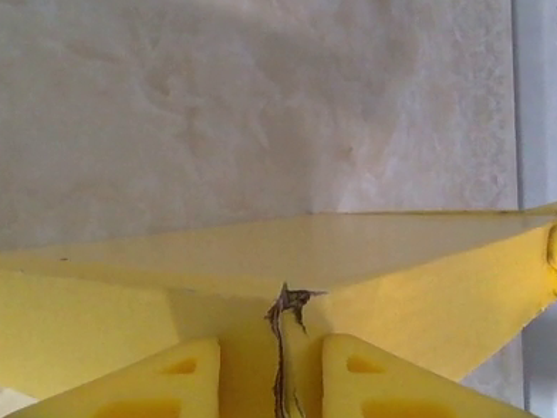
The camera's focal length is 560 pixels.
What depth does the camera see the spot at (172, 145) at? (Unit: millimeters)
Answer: around 240 millimeters
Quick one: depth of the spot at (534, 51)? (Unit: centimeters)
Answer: around 71.4 centimeters
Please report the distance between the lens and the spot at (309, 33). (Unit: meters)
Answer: around 0.322 meters
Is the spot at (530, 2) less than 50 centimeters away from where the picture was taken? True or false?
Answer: false
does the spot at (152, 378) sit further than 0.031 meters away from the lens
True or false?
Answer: true
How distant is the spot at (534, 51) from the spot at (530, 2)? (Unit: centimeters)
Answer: around 6.8 centimeters
